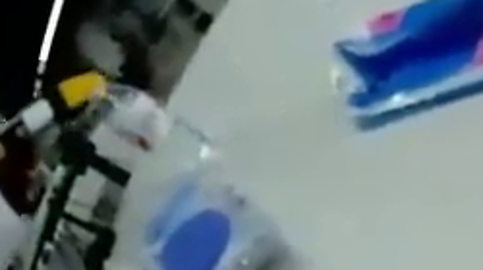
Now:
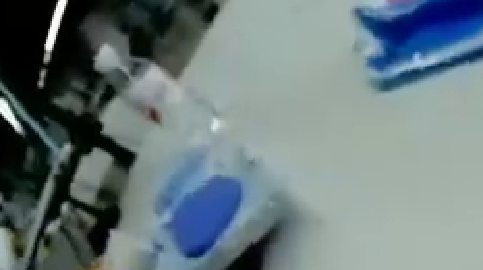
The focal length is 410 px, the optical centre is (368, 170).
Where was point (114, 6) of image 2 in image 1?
[108, 15]
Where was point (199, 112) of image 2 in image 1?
[189, 140]
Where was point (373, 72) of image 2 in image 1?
[355, 109]
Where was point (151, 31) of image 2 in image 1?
[145, 39]
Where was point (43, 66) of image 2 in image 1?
[38, 77]
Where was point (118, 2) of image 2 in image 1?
[112, 11]
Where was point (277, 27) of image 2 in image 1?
[264, 50]
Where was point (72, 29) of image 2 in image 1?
[66, 39]
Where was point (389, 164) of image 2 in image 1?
[371, 209]
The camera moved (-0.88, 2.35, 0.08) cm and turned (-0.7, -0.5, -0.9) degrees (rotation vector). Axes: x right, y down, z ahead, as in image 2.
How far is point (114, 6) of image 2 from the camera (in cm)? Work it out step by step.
Match in image 1: (108, 15)
Lens distortion: too large to triangulate
Depth ≈ 386.0 cm
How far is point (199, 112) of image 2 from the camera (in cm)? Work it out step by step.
Match in image 1: (189, 140)
Lens distortion: too large to triangulate
Depth ≈ 44.9 cm
